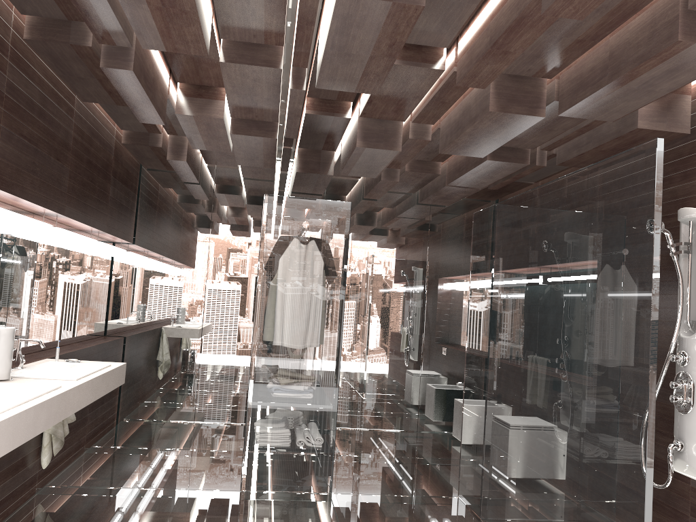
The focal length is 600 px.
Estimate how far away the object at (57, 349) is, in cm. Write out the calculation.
Opposite edges: (58, 340), (56, 361)
Real size ≈ 13.3 cm
Size in pixels = √((58 − 56)² + (361 − 340)²) = 21 px
Depth = focal length × real size ÷ size in pixels = 600 × 13.3 ÷ 21 = 380.0 cm
